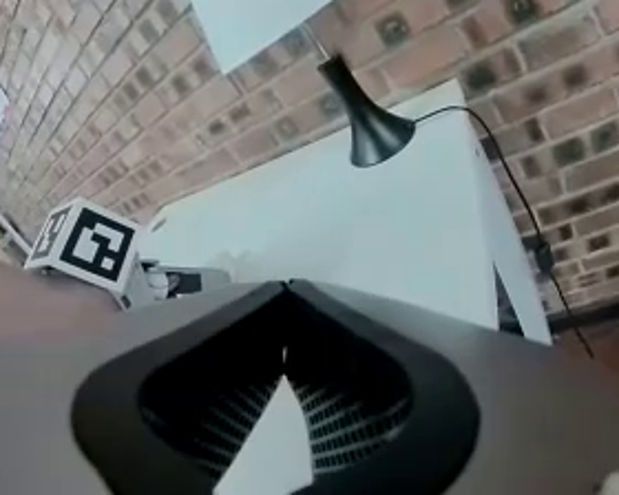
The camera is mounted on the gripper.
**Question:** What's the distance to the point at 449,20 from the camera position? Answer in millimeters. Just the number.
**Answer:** 359

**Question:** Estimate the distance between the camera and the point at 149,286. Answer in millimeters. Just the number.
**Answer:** 300

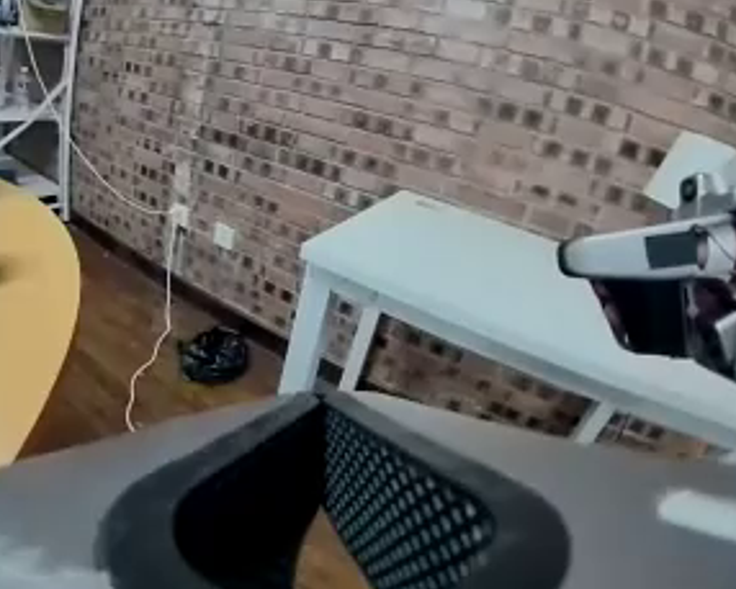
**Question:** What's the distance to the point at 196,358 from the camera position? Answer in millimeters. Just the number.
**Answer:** 1255

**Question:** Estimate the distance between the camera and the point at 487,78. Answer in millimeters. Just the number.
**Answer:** 924

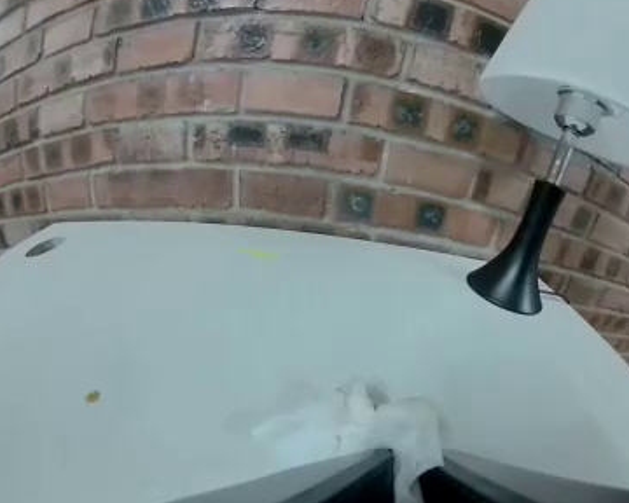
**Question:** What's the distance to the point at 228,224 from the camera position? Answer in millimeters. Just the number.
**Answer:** 382

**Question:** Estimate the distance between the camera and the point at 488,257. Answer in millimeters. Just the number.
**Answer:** 346

